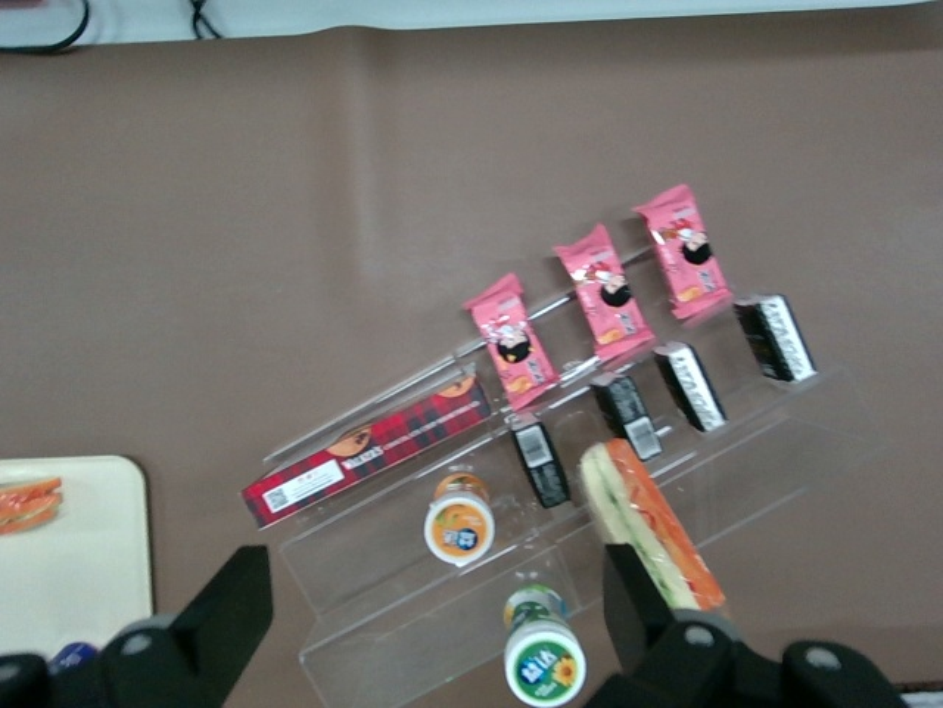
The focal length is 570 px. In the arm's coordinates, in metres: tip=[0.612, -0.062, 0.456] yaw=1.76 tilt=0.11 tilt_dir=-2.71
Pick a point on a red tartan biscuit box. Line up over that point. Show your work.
Red tartan biscuit box: pixel (453, 409)
Where the gripper would land: (481, 407)
Offset right in the picture: about -0.025 m
Offset up in the picture: about -0.001 m
Picture right, in the arm's axes = (cos(yaw), sin(yaw)) = (cos(1.76), sin(1.76)) = (-0.188, 0.982)
Picture up, in the arm's axes = (-sin(yaw), cos(yaw)) = (-0.982, -0.188)
Move = offset right * picture right + offset up * picture up = -0.025 * (-0.188, 0.982) + (-0.001) * (-0.982, -0.188) = (0.006, -0.024) m
Goal = tip + move = (0.612, -0.062) + (0.006, -0.024) = (0.618, -0.086) m
Distance to move = sqrt(0.006^2 + (-0.024)^2) = 0.025 m
Lined up to begin with (within 0.02 m)? 0.025 >= 0.02, so no
